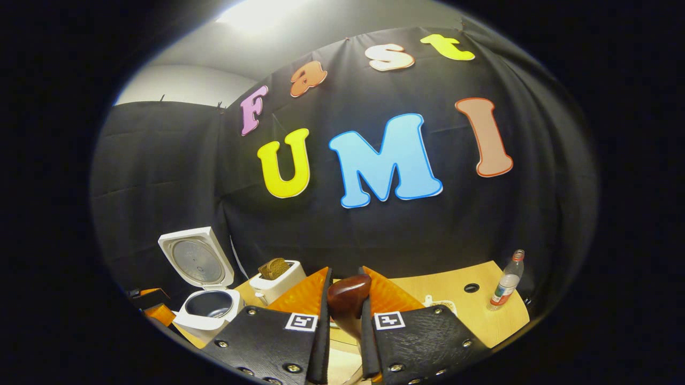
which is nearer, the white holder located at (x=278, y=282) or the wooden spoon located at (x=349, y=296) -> wooden spoon
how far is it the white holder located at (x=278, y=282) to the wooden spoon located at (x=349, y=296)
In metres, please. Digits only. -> 0.496
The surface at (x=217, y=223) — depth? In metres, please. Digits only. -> 0.878
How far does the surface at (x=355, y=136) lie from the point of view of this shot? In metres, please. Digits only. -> 0.564
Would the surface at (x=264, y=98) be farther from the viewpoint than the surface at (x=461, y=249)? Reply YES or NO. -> YES
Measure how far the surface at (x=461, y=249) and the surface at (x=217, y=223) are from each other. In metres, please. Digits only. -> 1.294
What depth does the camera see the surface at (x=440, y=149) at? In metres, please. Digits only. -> 0.448
